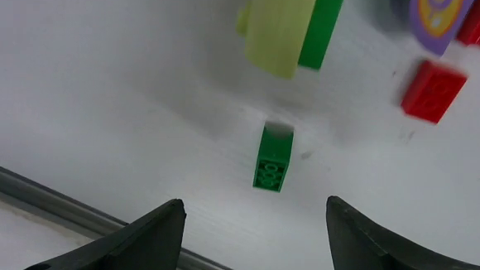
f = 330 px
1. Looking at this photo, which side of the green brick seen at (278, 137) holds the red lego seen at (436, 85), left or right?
right
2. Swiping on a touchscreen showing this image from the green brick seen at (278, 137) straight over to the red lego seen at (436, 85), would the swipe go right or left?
right
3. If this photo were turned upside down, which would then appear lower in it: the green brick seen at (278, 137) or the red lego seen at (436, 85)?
the red lego
